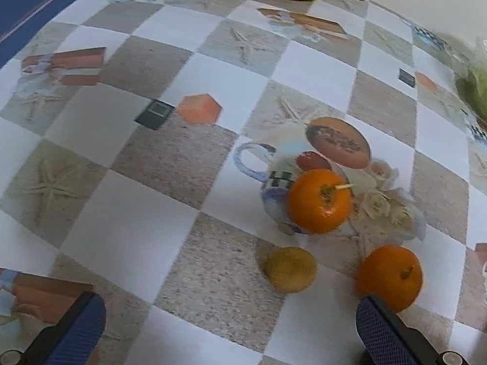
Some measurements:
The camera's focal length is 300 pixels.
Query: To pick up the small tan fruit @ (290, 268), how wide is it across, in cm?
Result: roughly 2.8cm
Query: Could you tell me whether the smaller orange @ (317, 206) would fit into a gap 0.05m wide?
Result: yes
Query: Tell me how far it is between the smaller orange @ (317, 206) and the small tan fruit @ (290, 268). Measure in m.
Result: roughly 0.036m
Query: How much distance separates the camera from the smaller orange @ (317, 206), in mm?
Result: roughly 158mm
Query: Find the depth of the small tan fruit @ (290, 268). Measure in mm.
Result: roughly 151mm
